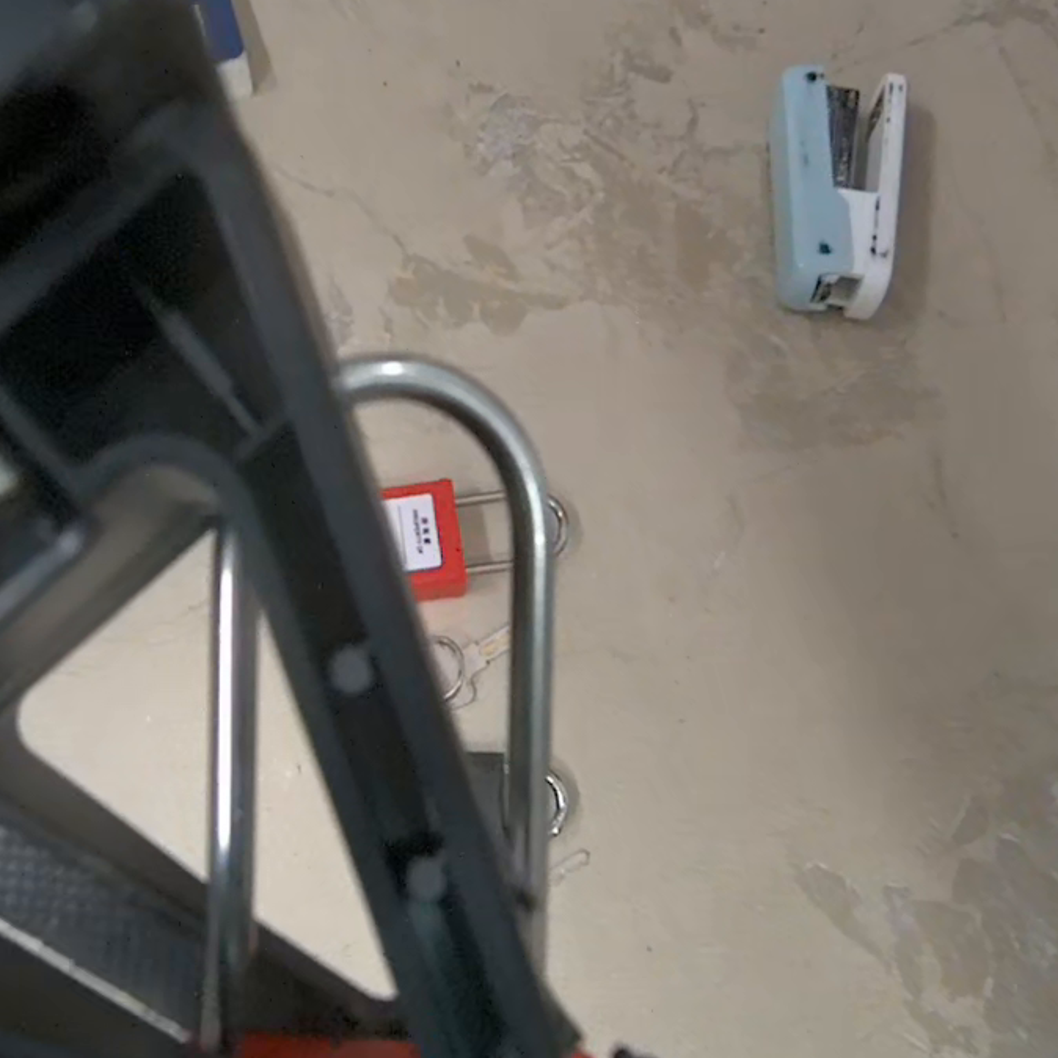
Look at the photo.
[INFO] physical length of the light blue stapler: 92 millimeters
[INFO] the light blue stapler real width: 48 millimeters
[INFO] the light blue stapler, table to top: 31 millimeters
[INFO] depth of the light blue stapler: 431 millimeters
